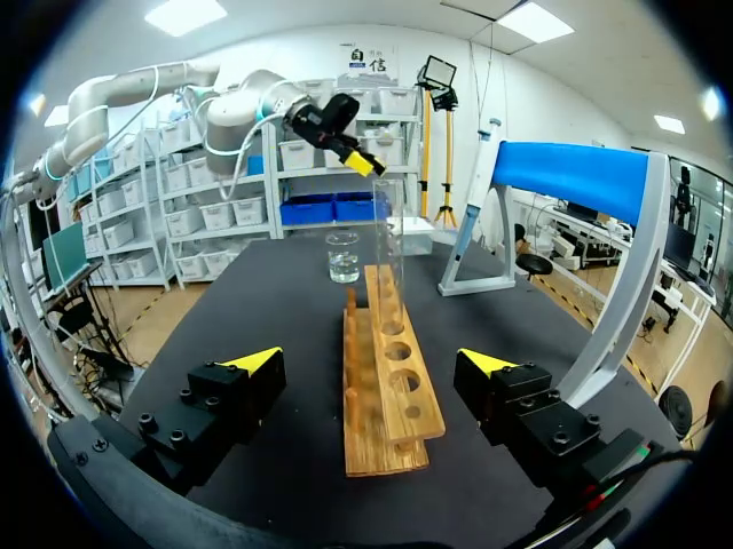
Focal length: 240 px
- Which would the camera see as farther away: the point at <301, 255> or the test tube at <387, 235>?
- The point at <301, 255>.
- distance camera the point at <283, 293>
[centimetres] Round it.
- 43 centimetres.
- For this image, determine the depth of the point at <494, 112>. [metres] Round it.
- 2.04 metres.
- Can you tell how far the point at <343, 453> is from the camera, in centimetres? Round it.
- 17 centimetres.
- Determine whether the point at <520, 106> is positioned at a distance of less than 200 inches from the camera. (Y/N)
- Y.
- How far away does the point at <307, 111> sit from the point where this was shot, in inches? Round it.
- 14 inches.
